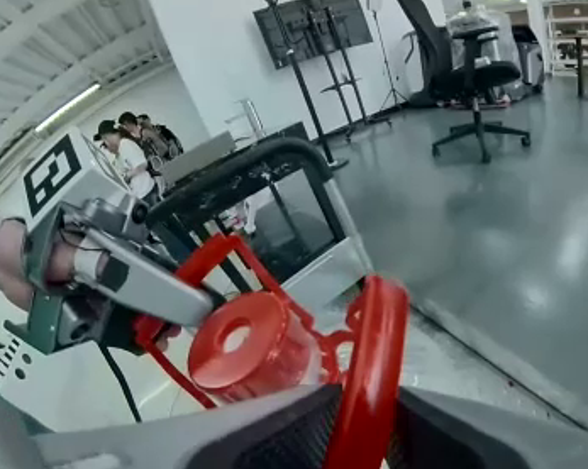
How much distance separates the camera from the surface at column 524, row 278?
Answer:
55.3 cm
Tell me the distance between the camera and the surface at column 317, row 248.
Answer:
108.6 cm
Check if the surface at column 158, row 307 is closer to camera than the surface at column 390, row 43.
Answer:
yes
What is the distance between the camera and the surface at column 216, row 48?
Answer:
241.0 cm
i need the depth for the surface at column 238, row 151
Answer:
83.5 cm
